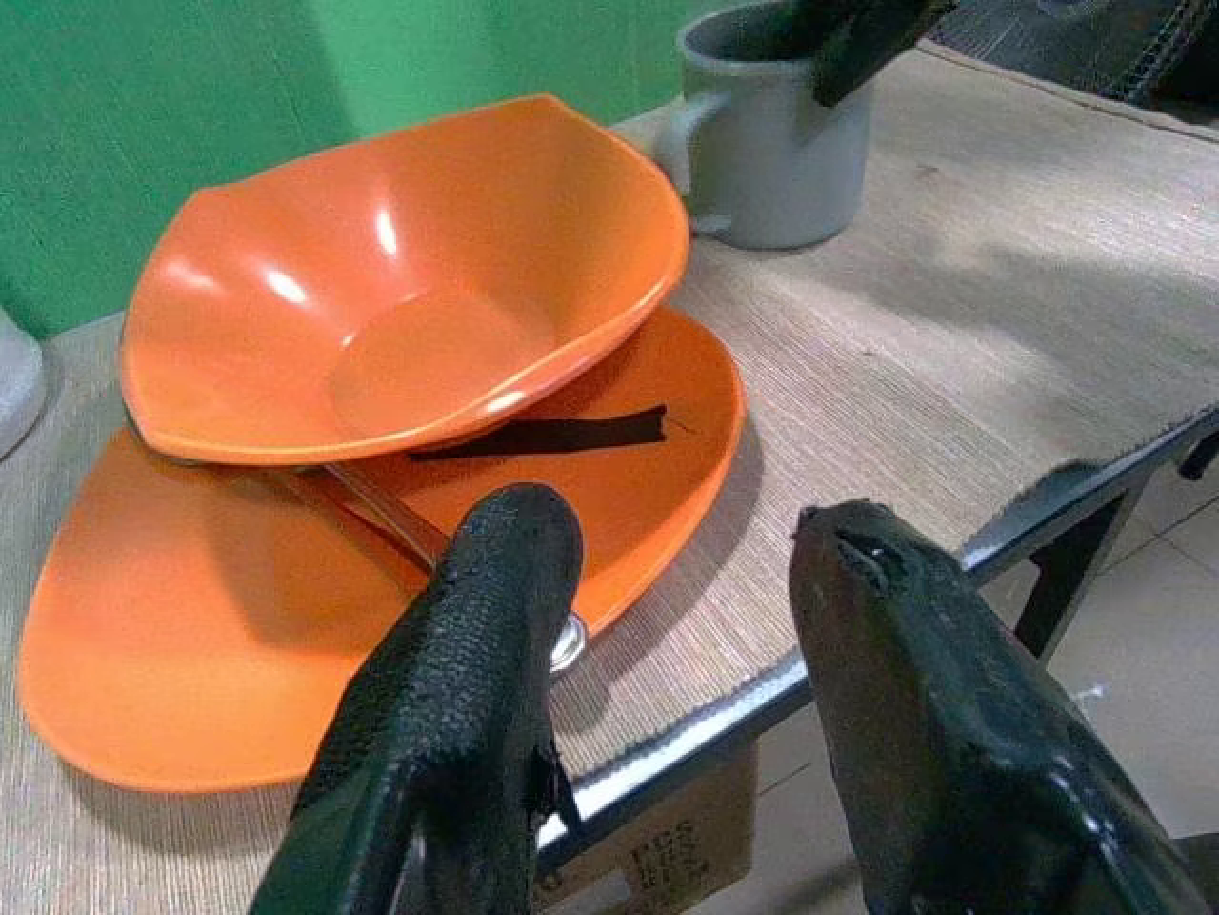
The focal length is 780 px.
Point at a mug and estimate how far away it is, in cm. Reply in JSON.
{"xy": [764, 162], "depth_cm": 30.9}
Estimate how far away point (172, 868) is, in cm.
18.4
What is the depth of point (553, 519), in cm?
9.1
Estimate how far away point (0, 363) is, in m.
0.307
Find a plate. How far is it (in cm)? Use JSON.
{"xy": [374, 296], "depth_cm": 31.7}
